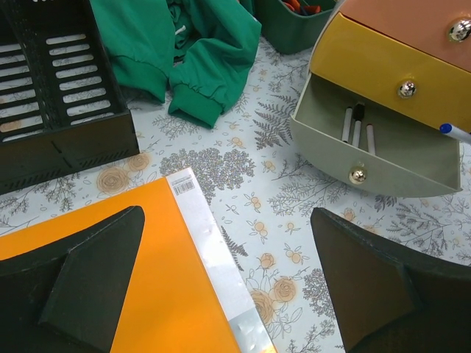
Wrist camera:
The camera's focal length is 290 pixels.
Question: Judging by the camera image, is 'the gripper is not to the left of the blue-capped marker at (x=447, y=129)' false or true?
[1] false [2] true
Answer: [1] false

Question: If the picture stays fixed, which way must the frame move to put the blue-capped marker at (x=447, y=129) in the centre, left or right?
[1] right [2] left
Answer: [1] right

